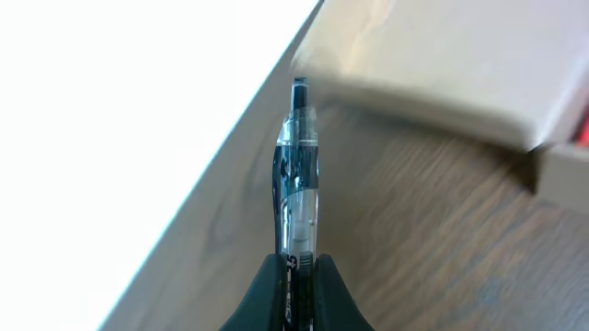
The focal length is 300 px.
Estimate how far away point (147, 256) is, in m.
0.445
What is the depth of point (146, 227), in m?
0.429
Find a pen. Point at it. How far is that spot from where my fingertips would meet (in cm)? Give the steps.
Where the fingertips would meet: at (294, 271), depth ≈ 9.5 cm
Pen: at (295, 165), depth ≈ 8.8 cm
Forward = object depth − fingertip depth = 8.8 − 9.5 = -0.7 cm
Right of the fingertips ≈ 0.1 cm
Down from the fingertips ≈ -3.4 cm
Total distance = √(forward² + right² + down²) = √((-0.7)² + 0.1² + (-3.4)²) = 3.5 cm
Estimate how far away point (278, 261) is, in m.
0.086
